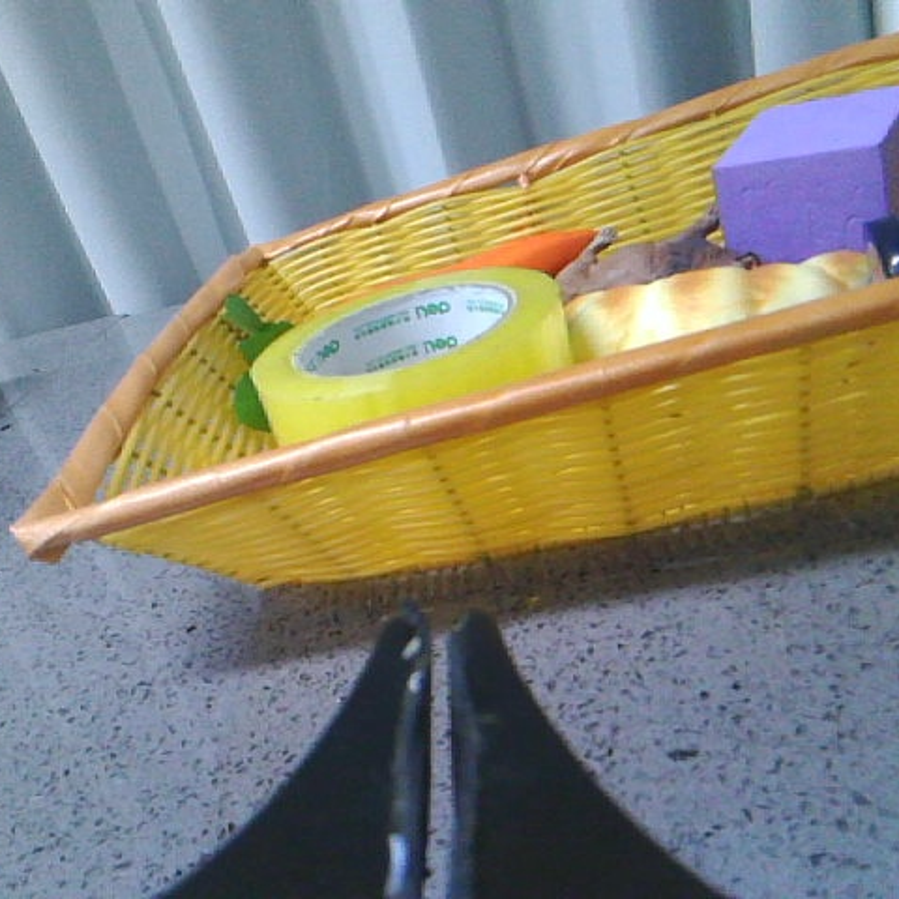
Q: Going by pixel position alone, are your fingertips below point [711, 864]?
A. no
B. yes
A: A.
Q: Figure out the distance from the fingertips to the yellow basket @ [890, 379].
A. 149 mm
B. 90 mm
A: A.
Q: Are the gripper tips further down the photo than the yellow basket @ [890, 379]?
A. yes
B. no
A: A.
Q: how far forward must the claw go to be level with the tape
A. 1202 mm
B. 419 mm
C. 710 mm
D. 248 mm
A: D.
